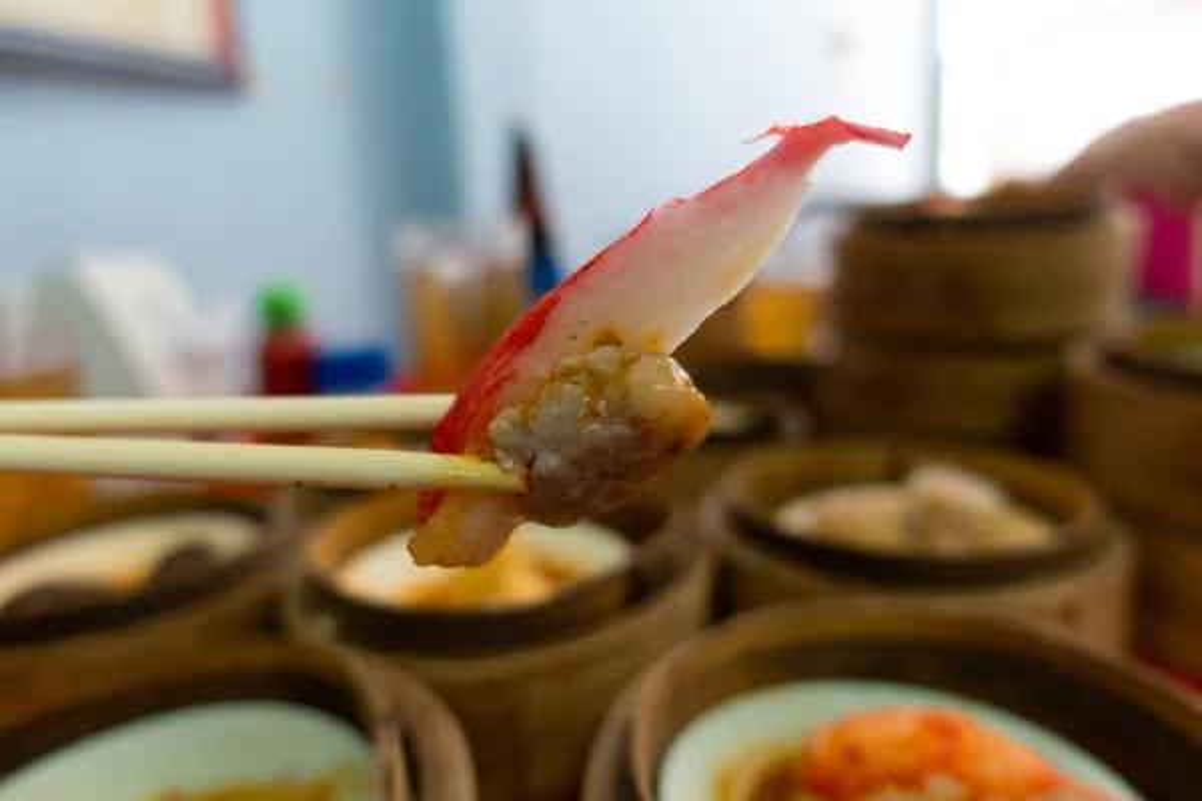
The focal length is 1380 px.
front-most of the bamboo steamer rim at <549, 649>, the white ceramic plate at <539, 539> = The bamboo steamer rim
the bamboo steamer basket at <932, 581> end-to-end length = 13 centimetres
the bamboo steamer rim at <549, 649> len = 12 centimetres
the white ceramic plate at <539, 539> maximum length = 10 centimetres
